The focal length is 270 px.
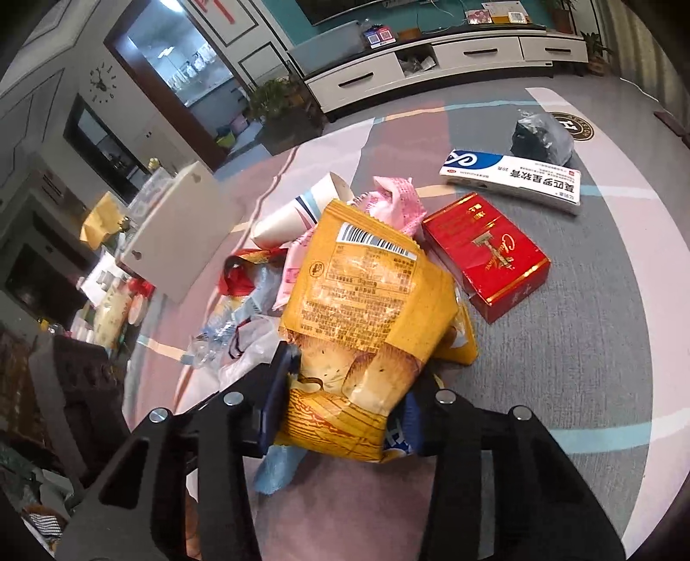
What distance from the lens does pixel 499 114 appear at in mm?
266

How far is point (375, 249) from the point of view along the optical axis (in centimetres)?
11.9

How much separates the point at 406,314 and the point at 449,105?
0.388 meters

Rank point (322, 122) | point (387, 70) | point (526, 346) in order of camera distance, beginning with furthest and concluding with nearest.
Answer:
point (322, 122) > point (387, 70) > point (526, 346)

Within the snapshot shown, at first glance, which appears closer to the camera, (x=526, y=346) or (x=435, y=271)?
(x=435, y=271)

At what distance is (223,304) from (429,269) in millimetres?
249

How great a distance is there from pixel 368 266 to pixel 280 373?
5.8 cm

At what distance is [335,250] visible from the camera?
0.125 meters

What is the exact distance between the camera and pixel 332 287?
11.9cm

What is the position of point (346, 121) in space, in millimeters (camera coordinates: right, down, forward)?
(22, -1048, 1529)

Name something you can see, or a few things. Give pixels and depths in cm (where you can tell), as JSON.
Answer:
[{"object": "white medicine box", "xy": [513, 176], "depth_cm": 17.8}, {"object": "dark bag", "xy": [539, 134], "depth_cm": 16.2}, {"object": "paper cup", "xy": [293, 211], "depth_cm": 21.7}, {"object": "white TV cabinet", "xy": [431, 55]}, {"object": "carpet", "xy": [581, 367]}, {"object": "red box", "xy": [487, 255], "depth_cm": 15.5}]

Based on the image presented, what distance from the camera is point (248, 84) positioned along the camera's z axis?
63.59 inches

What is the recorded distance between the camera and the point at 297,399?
0.094 meters

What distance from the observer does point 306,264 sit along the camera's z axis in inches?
5.09

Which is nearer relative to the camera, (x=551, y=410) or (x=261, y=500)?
(x=551, y=410)

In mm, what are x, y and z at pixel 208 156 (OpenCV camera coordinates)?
(-1454, -1336, 2380)

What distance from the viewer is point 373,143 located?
340mm

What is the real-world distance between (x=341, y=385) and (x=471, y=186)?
21.6 cm
